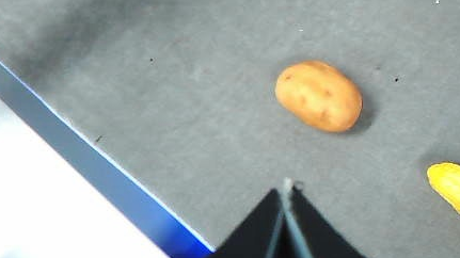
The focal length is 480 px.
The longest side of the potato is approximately 88 mm.
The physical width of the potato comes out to 61 mm.
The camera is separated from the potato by 464 mm.
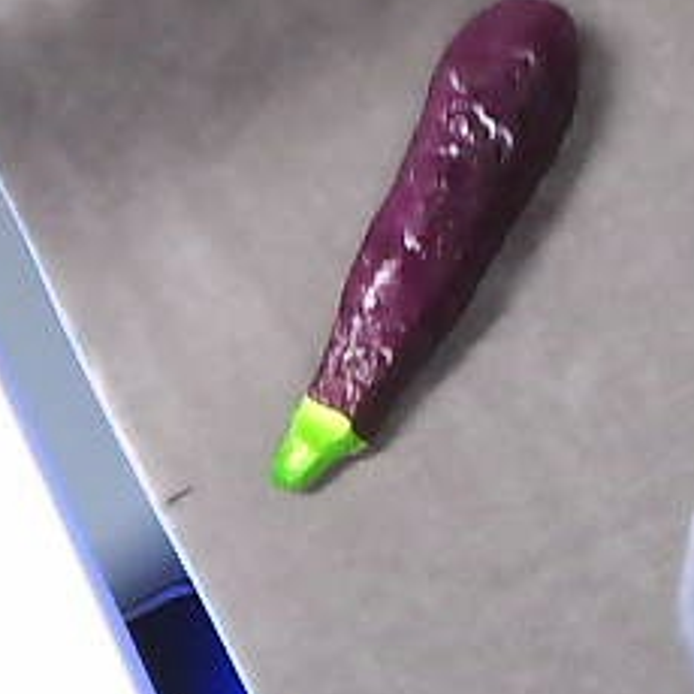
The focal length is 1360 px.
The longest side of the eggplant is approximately 150 mm.
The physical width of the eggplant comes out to 36 mm.
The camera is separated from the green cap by 400 mm.
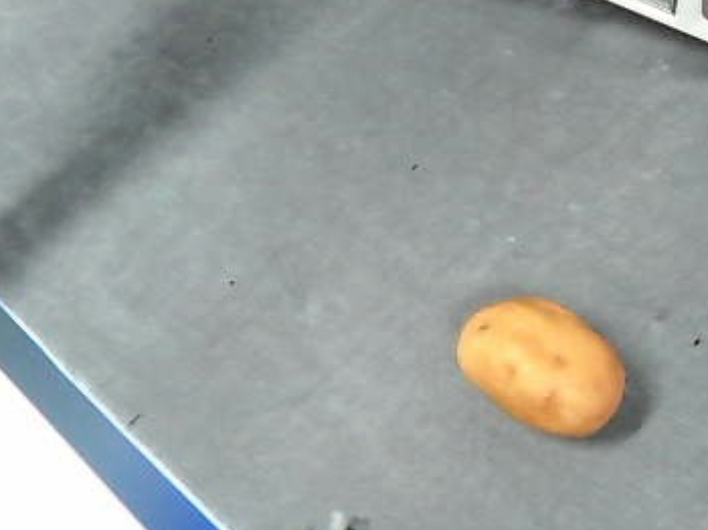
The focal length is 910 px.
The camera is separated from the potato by 465 mm.
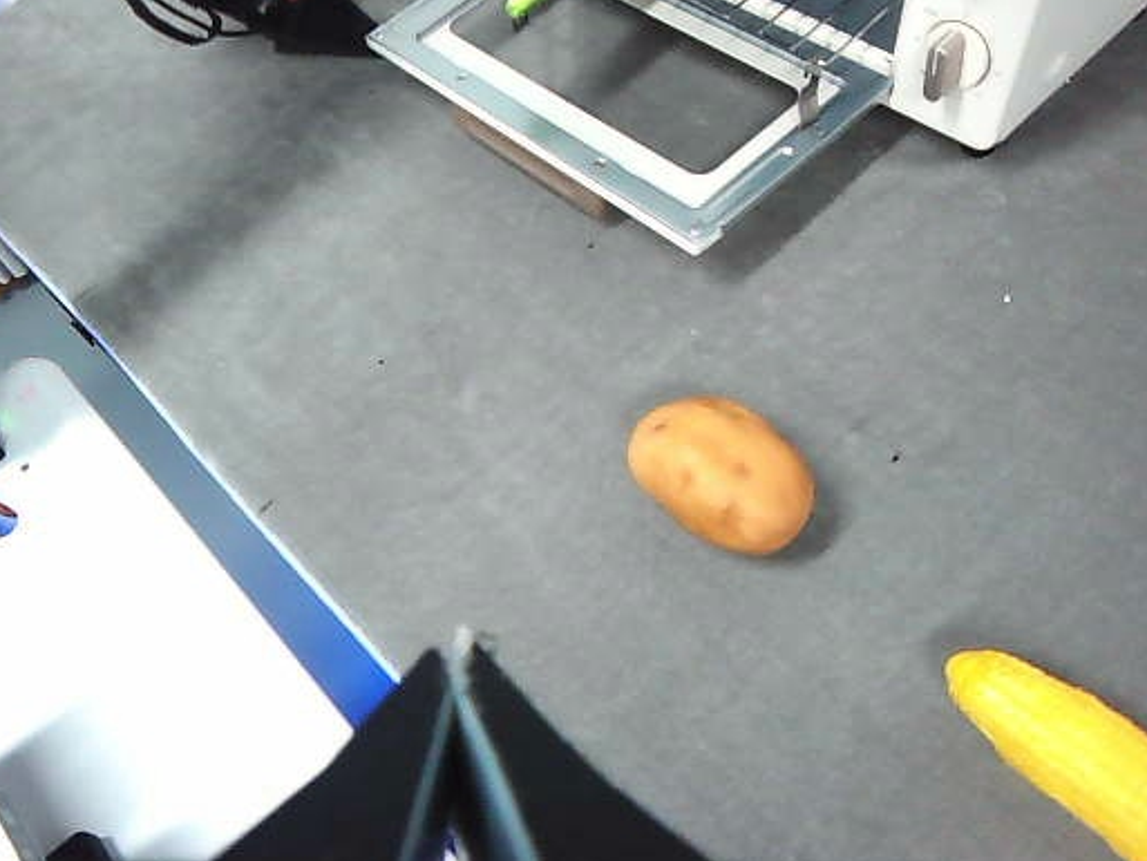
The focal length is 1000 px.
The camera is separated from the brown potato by 464 mm.
